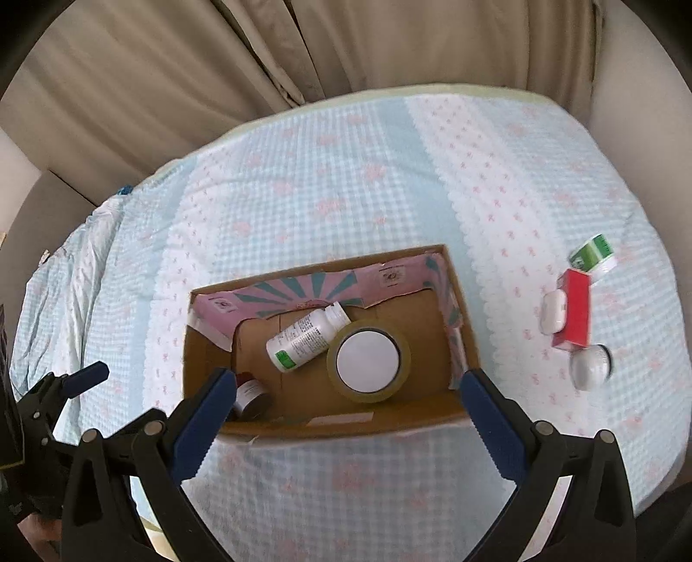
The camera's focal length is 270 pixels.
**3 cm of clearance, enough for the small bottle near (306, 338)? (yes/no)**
no

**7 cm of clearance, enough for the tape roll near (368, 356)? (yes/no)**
no

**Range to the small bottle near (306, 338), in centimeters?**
31.1 cm

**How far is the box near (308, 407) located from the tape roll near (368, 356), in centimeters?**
10.4 cm

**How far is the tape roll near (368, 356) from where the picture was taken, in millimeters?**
292 mm

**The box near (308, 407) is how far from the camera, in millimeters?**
311 mm

